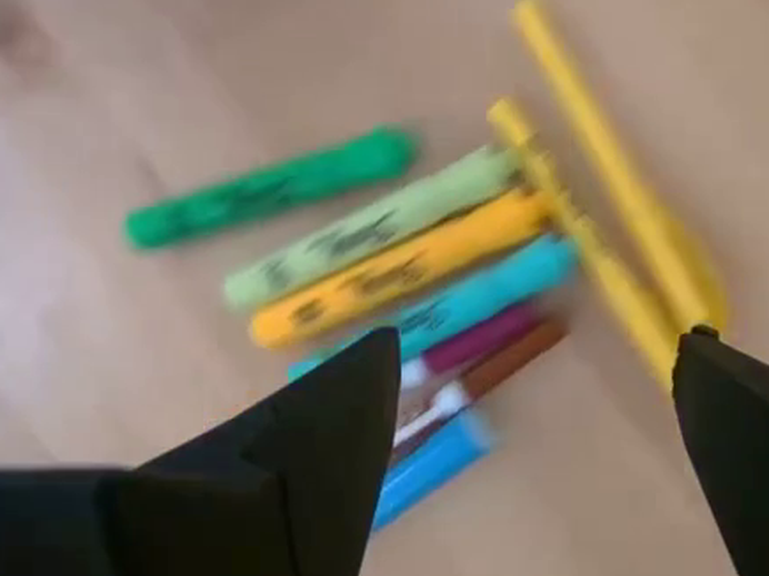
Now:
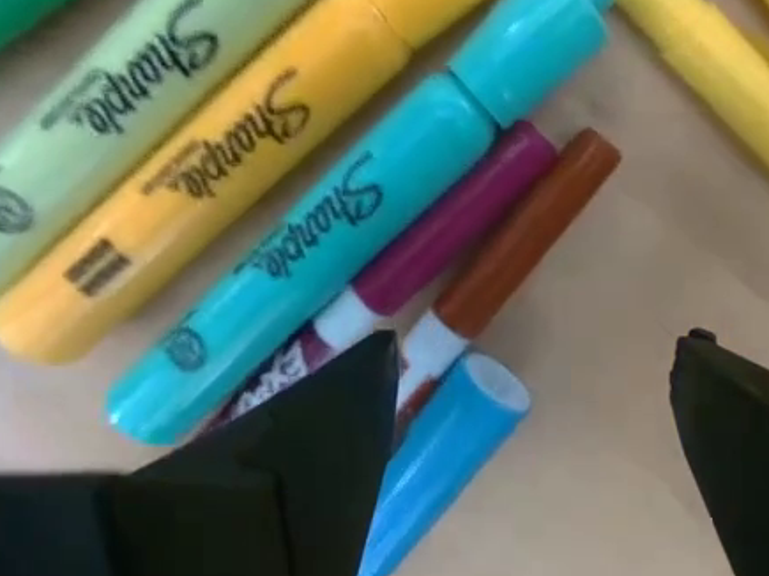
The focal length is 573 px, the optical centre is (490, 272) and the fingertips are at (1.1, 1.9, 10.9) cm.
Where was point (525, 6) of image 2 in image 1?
[534, 251]
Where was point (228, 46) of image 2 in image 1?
[401, 232]
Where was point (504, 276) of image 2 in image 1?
[497, 374]
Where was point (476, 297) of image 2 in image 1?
[481, 377]
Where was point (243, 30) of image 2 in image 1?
[410, 227]
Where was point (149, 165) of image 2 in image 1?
[349, 271]
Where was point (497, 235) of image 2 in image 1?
[498, 353]
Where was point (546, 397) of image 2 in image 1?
[506, 447]
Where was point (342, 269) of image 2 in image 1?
[419, 345]
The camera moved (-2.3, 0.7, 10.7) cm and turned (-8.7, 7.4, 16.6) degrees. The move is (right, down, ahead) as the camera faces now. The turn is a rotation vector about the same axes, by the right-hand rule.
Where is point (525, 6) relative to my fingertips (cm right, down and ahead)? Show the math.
In image 1: (534, 251)
Lens distortion: small
With the camera's turn undone = (534, 251) rotated by (8.7, -7.4, -16.6) degrees = (440, 163)
Parallax in y = 163 - 6 = 157 px
Pixels from centre = 163 - 272 = -109 px
Depth = (focal length · move down - pixels from centre · move ahead) / parallax = (573 · 0.7 - (-109) · 10.7) / 157 = (401.1 - (-1166.3)) / 157 = 1567.4 / 157 = 10.0 cm
Right of the camera = (x - centre x) · depth / focal length = (525 - 490) · 10.0 / 573 = 0.6 cm
Down from the camera = (y - centre y) · depth / focal length = (6 - 272) · 10.0 / 573 = -4.6 cm
From the fingertips = (right, down, depth) - fingertips = (0.6, -4.6, 10.0) - (1.1, 1.9, 10.9) = (-0.5, -6.5, -0.9) cm
Between the fingers? no
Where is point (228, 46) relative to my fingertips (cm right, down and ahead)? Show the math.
In image 1: (401, 232)
Lens distortion: small
With the camera's turn undone = (401, 232) rotated by (8.7, -7.4, -16.6) degrees = (300, 181)
Parallax in y = 181 - 46 = 135 px
Pixels from centre = 181 - 272 = -91 px
Depth = (focal length · move down - pixels from centre · move ahead) / parallax = (573 · 0.7 - (-91) · 10.7) / 135 = (401.1 - (-973.7)) / 135 = 1374.8 / 135 = 10.2 cm
Right of the camera = (x - centre x) · depth / focal length = (228 - 490) · 10.2 / 573 = -4.7 cm
Down from the camera = (y - centre y) · depth / focal length = (46 - 272) · 10.2 / 573 = -4.0 cm
From the fingertips = (right, down, depth) - fingertips = (-4.7, -4.0, 10.2) - (1.1, 1.9, 10.9) = (-5.8, -5.9, -0.7) cm
Between the fingers? no
